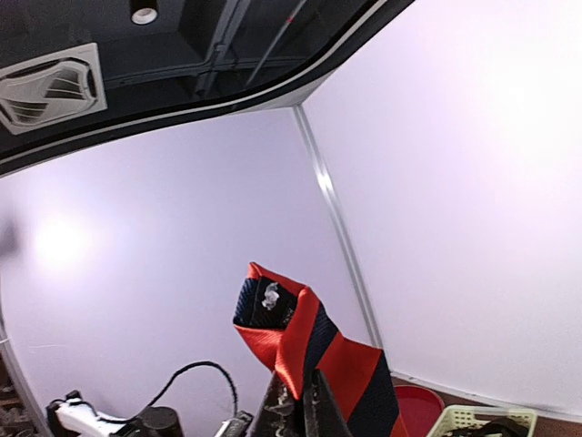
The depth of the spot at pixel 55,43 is 57 inches.
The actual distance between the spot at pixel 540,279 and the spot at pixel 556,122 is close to 11 inches.
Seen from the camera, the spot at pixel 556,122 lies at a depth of 14 inches.
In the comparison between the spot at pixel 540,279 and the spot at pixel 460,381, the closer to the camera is the spot at pixel 540,279.
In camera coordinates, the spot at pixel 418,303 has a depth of 30 inches.
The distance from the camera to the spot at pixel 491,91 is 18 inches.
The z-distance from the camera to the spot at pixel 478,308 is 23 inches.
